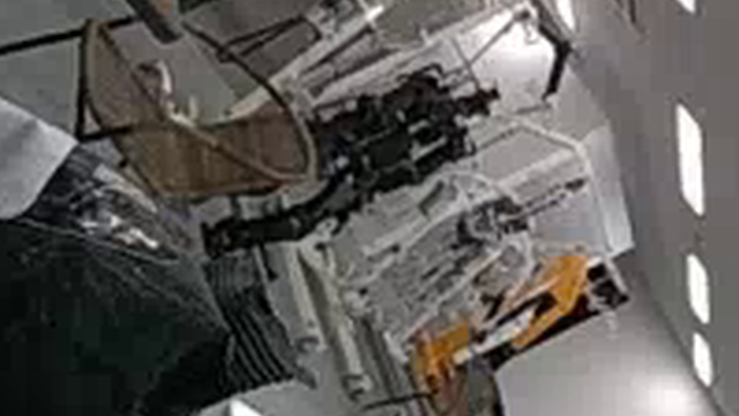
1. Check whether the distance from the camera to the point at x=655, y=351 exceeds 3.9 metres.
yes
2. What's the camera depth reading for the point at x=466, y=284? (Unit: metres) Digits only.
5.46
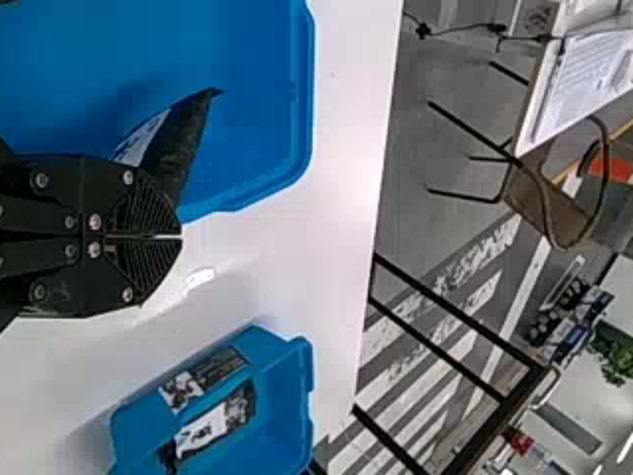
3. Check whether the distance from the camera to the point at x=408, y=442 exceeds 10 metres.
no
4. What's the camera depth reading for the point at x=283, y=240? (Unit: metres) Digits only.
0.48
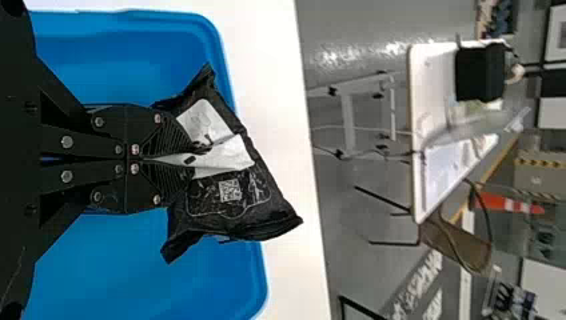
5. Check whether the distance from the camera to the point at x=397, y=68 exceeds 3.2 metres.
no
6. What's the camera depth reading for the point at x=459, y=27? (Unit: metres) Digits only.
3.19
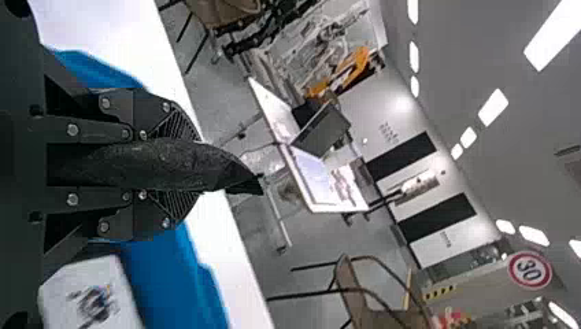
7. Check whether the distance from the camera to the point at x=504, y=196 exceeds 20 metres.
no
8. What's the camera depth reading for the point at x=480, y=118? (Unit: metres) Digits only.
5.17
